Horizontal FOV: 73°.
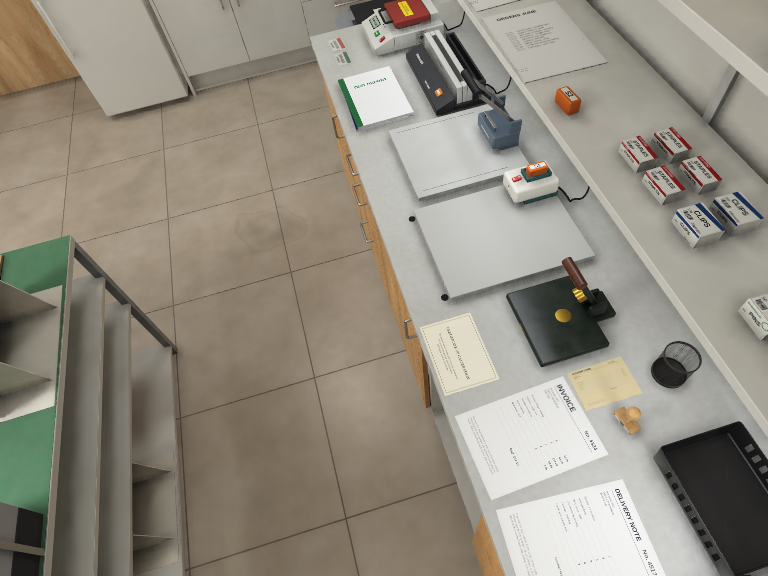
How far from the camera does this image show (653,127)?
112.3 centimetres

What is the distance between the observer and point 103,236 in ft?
9.615

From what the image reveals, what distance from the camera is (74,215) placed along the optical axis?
3.042 m

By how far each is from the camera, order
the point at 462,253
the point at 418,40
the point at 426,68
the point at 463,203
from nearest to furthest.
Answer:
the point at 462,253 → the point at 463,203 → the point at 426,68 → the point at 418,40

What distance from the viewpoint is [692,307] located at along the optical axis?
0.882m

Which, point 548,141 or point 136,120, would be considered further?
point 136,120

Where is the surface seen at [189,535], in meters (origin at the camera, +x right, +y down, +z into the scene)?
(-0.755, 0.961, 2.020)

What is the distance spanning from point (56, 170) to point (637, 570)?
11.961ft

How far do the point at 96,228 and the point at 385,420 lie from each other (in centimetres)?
202.9

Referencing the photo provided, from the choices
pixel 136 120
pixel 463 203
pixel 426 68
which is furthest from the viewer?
pixel 136 120

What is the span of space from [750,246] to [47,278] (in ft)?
6.202

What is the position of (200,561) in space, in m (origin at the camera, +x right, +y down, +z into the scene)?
(-0.693, 1.033, 1.965)

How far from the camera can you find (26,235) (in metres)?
2.991

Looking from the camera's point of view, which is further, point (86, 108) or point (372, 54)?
point (86, 108)

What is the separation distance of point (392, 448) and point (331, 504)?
1.050ft

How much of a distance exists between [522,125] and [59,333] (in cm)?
164.9

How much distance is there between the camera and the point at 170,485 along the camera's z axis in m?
2.049

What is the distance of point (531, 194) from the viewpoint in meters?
1.586

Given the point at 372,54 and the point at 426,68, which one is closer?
the point at 426,68

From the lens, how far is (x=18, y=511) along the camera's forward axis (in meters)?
1.185

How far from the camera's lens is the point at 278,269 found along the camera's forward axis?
2683 mm

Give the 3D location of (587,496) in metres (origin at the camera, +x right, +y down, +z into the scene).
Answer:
(0.457, 0.468, 1.168)

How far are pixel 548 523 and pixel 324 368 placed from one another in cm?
137.0
